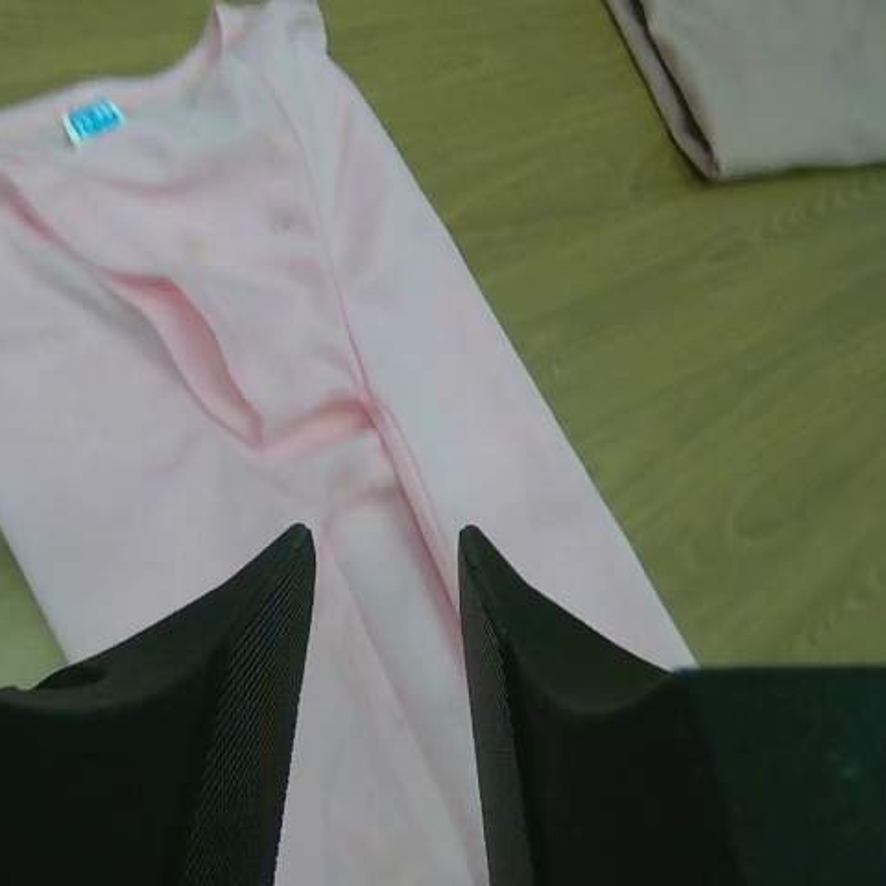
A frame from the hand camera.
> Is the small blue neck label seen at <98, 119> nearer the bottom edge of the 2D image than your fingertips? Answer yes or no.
No
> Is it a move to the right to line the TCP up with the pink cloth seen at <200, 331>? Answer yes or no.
No
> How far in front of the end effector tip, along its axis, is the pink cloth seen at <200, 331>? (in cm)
16.0 cm
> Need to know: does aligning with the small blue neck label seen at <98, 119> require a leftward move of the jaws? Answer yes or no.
Yes
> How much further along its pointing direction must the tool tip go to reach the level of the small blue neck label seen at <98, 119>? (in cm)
24.2 cm
